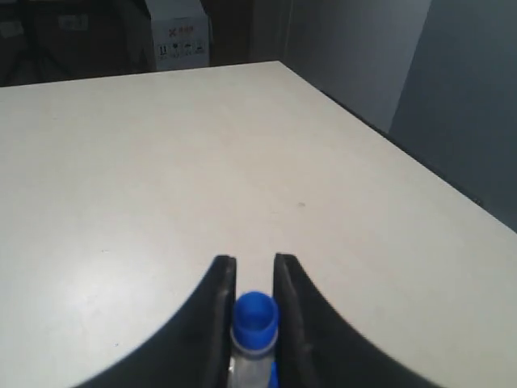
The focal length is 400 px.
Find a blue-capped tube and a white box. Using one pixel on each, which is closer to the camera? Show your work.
Blue-capped tube: pixel (256, 318), depth ≈ 9.9 cm
White box: pixel (179, 33), depth ≈ 138.4 cm
Comparison: 9.9 < 138.4
Closer to the camera: blue-capped tube
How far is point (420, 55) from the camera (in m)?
0.89
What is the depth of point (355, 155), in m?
0.53
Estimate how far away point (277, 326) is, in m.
0.10
